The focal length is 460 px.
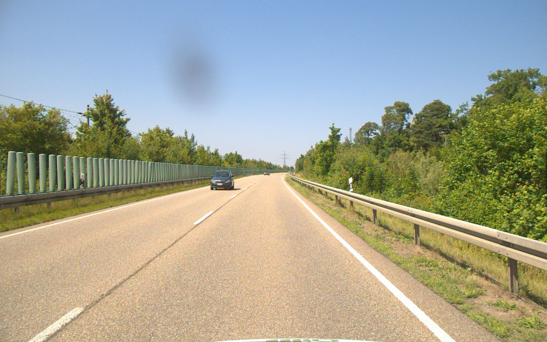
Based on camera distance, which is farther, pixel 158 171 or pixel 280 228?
pixel 158 171

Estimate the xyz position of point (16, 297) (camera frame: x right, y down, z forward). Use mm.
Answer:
(-3112, 1469, 5469)

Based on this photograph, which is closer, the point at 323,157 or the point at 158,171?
the point at 158,171

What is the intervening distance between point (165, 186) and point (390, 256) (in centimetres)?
2691

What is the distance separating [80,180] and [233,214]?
6.68 metres

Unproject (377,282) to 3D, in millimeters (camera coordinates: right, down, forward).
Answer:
(1385, 1520, 6435)

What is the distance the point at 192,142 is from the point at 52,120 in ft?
120

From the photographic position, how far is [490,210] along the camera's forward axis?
12.2 meters

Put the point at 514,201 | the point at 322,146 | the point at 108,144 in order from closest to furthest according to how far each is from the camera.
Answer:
the point at 514,201 < the point at 108,144 < the point at 322,146

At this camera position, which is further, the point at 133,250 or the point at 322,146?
the point at 322,146

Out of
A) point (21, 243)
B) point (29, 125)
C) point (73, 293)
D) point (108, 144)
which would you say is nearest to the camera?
point (73, 293)

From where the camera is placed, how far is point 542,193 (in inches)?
430

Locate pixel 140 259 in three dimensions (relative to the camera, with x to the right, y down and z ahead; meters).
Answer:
(-2.37, 1.51, 7.95)

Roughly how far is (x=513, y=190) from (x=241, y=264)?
8187 mm

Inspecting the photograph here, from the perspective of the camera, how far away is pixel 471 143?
14.3 meters

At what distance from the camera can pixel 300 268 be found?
7.24 m

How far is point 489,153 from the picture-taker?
1233 cm

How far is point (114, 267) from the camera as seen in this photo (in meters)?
7.26

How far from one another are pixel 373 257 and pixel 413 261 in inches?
27.8

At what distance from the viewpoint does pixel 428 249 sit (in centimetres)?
976

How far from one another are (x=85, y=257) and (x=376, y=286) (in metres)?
4.93

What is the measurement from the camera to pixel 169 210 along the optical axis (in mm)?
17164

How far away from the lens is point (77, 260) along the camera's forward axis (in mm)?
7839
